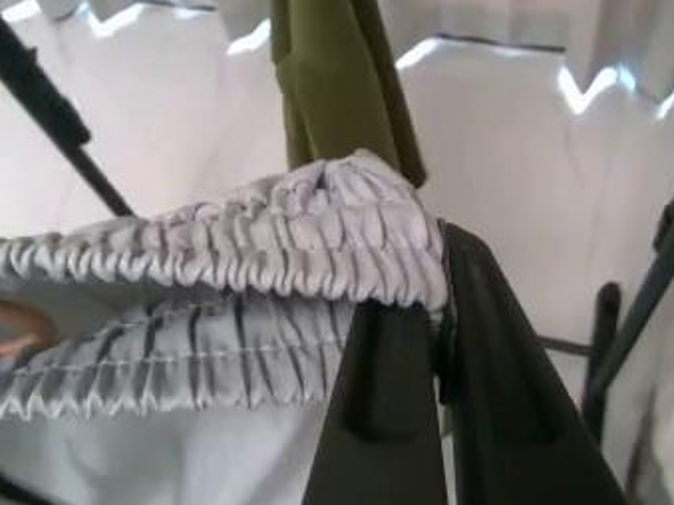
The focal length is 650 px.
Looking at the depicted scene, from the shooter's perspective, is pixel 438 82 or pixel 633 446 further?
pixel 438 82

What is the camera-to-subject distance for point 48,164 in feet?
4.96

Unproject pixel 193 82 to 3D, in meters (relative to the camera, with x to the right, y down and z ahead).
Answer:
(-0.341, -0.408, 1.568)

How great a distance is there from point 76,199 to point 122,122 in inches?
8.87

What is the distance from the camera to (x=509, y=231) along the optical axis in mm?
1199

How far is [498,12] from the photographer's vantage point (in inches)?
54.08

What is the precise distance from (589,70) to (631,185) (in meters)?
0.26

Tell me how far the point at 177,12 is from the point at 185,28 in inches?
2.75

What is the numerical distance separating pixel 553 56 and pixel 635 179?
0.37 meters

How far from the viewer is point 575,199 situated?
120.2cm

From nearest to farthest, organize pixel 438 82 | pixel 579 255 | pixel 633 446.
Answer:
1. pixel 633 446
2. pixel 579 255
3. pixel 438 82

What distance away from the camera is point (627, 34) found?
120.7cm

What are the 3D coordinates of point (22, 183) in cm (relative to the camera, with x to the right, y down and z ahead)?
(-70.9, -15.5, 149.2)

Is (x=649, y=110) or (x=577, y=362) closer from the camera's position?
(x=577, y=362)

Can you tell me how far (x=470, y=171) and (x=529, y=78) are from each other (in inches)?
11.07

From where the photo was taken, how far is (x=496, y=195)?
1249mm

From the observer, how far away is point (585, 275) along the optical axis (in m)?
1.12

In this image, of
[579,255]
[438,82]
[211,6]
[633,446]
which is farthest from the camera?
[211,6]

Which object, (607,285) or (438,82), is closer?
(607,285)

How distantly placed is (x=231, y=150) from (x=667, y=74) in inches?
35.69

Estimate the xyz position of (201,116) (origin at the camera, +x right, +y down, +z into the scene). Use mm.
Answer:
(-309, -314, 1506)

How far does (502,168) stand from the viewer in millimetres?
1279

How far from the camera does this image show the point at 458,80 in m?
1.42
